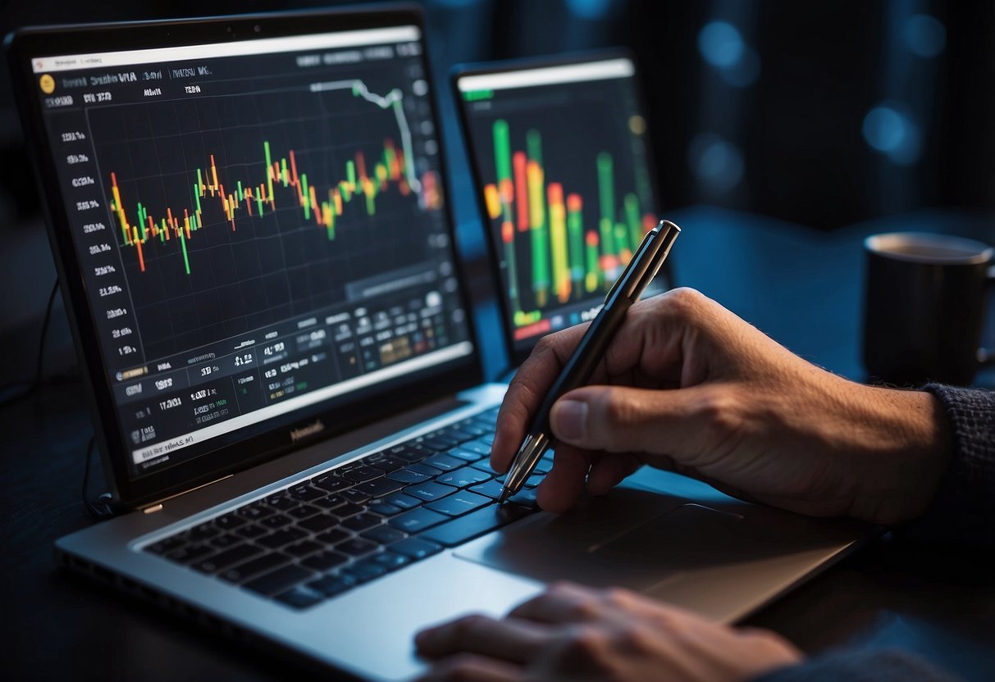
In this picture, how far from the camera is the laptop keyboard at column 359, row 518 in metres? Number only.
0.633

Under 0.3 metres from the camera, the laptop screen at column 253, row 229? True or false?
False.

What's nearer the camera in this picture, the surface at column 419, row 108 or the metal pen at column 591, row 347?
metal pen at column 591, row 347

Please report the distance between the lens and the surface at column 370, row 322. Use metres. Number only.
0.749

